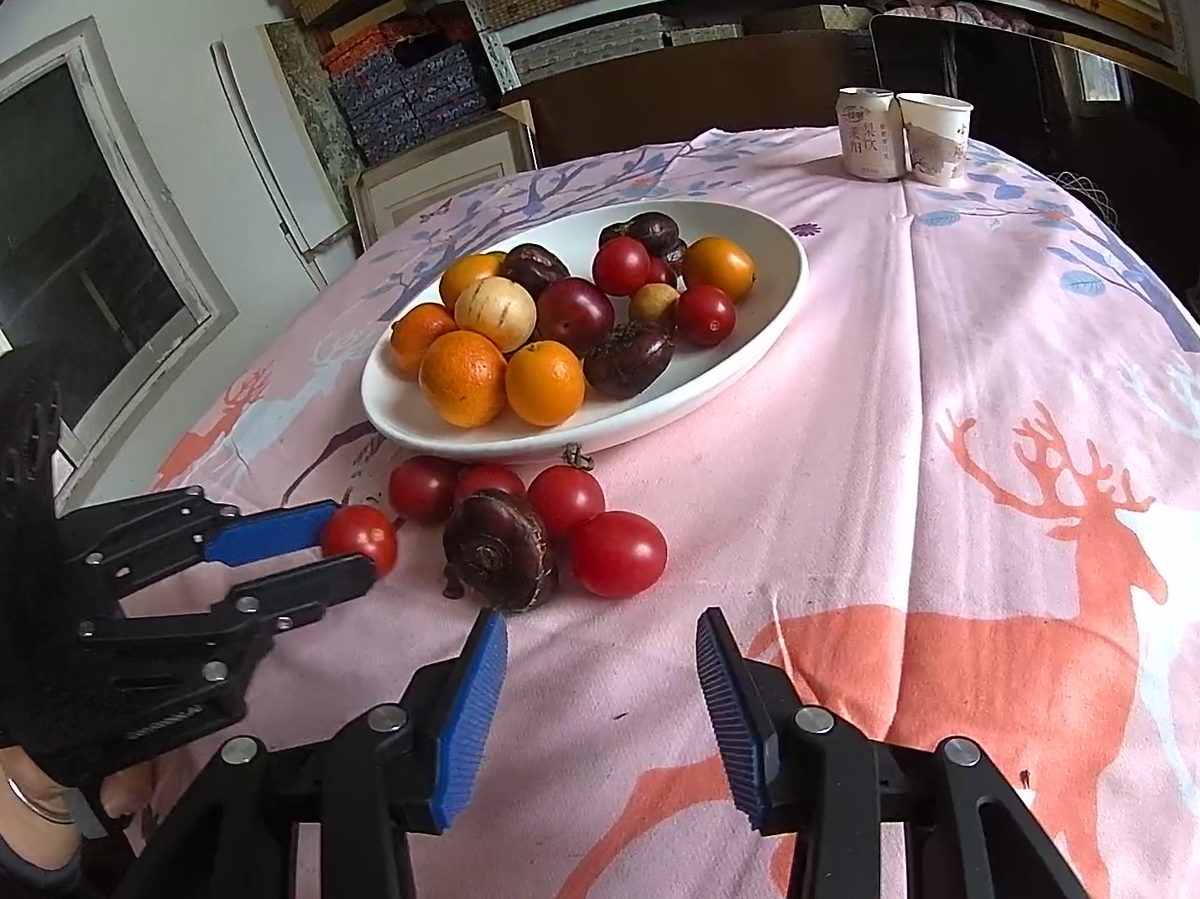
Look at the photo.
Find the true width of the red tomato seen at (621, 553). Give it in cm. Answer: 3.1 cm
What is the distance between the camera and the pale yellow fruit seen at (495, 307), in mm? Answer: 227 mm
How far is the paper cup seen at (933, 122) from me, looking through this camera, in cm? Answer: 29.2 cm
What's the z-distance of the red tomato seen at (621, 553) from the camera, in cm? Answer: 16.3 cm
